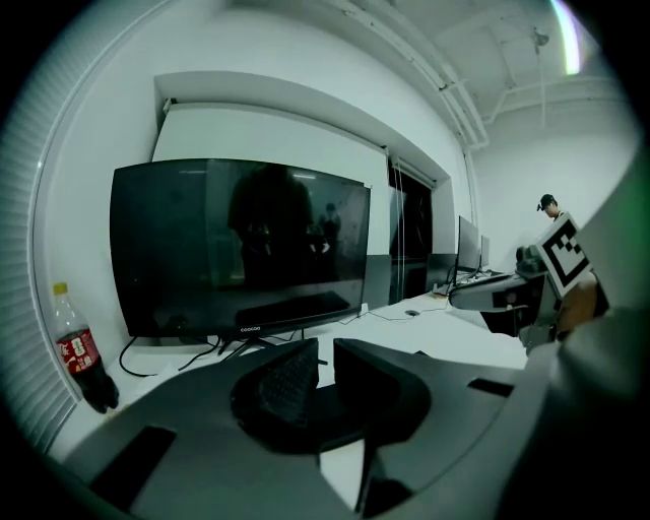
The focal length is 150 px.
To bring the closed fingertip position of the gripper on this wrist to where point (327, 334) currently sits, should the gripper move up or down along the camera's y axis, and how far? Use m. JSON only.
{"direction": "down", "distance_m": 0.193}

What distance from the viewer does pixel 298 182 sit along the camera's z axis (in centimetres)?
31.1

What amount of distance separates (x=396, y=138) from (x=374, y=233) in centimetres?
69.5

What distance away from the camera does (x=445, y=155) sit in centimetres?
115.6

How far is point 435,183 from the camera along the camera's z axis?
132.9 centimetres

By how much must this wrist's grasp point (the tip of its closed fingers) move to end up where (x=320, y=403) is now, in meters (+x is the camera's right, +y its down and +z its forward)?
(-0.015, 0.212, 0.114)

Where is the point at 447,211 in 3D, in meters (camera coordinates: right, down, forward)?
(1.235, -0.494, 1.258)

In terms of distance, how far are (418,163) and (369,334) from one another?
1.40m

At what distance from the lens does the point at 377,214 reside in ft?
2.96

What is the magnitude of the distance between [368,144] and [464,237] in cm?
83.2

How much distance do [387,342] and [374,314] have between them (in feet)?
0.68

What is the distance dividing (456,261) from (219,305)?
101.6cm

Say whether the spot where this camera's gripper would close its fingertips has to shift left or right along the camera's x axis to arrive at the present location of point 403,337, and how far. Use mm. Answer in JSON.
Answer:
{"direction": "right", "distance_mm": 251}

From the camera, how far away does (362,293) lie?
1.424ft

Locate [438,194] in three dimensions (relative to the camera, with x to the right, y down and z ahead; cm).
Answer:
(119.7, -69.9, 132.0)

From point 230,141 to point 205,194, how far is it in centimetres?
51.6

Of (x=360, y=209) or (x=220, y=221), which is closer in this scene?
(x=220, y=221)

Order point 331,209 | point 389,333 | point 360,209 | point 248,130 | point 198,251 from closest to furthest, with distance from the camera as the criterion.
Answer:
point 198,251, point 331,209, point 360,209, point 389,333, point 248,130

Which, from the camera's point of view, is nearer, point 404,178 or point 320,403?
point 320,403

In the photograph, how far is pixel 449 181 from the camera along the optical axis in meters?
1.20

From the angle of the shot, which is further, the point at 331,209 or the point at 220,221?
the point at 331,209

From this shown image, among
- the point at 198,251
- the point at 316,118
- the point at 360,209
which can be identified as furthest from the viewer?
the point at 316,118

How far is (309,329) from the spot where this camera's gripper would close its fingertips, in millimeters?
445

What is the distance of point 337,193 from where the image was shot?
13.91 inches

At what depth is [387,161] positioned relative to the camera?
94.1cm

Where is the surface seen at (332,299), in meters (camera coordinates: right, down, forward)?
(0.022, 0.100, 0.393)

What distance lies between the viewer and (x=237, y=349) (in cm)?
33.5
